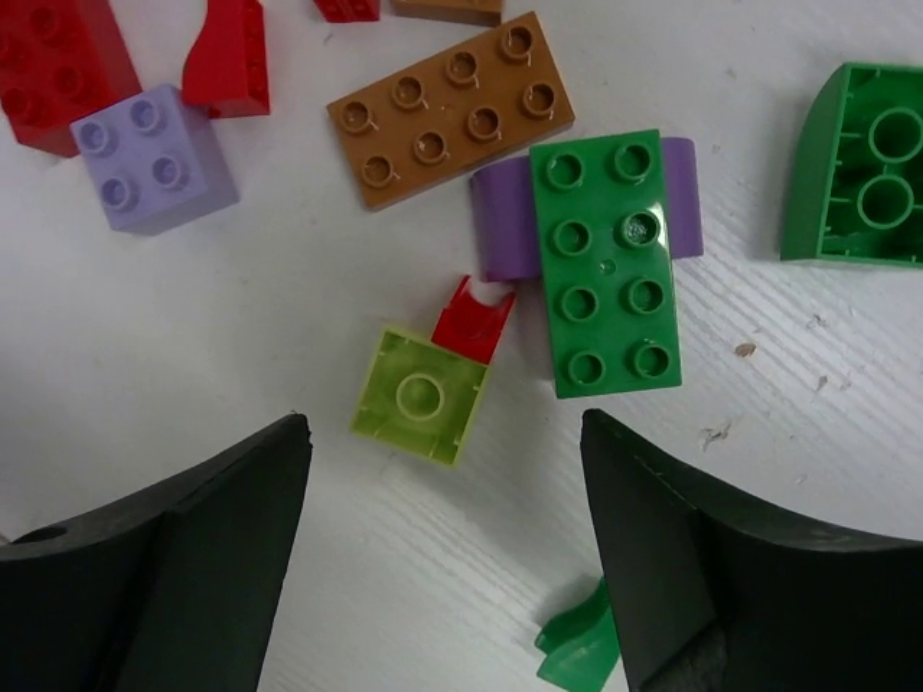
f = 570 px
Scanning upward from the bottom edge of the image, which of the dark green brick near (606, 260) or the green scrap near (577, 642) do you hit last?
the dark green brick
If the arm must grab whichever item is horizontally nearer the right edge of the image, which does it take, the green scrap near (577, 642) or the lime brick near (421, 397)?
the green scrap
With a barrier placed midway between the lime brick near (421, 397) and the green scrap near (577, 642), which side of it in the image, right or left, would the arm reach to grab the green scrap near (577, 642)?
right
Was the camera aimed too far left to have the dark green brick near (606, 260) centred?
yes
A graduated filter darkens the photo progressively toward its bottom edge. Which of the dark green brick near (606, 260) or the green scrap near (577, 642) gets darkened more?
the green scrap
